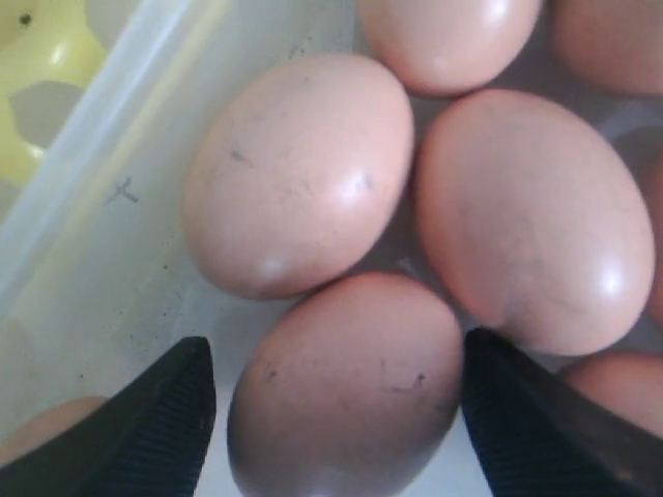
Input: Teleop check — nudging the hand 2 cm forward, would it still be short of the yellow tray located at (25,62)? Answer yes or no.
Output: no
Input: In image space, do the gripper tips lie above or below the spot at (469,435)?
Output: above
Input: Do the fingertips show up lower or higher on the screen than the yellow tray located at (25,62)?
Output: lower
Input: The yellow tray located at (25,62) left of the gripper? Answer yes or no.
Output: yes
